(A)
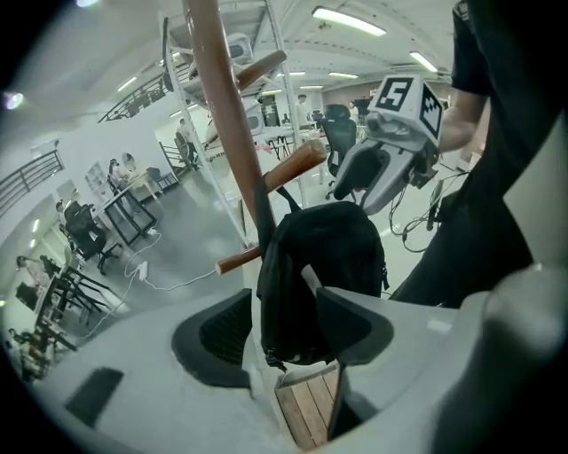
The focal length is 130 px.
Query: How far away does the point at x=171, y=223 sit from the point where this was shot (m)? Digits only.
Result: 1.629
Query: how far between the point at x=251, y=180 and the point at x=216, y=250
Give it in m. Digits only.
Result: 1.174
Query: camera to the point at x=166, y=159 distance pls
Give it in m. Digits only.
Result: 2.658
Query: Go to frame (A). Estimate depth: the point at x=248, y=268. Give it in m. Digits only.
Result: 1.004
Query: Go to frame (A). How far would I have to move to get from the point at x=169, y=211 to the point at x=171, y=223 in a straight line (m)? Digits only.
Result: 0.511
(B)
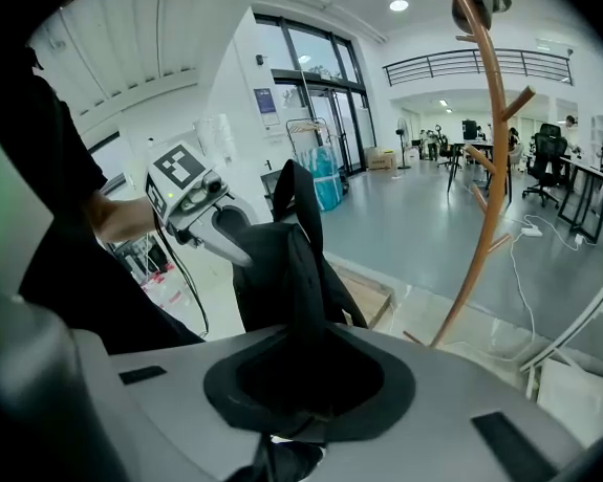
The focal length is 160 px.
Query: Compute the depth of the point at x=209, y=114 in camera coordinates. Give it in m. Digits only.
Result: 1.592
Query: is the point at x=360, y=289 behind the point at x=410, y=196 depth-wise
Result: no
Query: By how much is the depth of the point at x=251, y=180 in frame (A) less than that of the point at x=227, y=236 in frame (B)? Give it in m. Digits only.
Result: 0.077
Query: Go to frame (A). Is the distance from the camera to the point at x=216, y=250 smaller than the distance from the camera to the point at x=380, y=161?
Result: no
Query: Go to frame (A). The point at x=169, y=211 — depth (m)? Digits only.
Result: 1.932
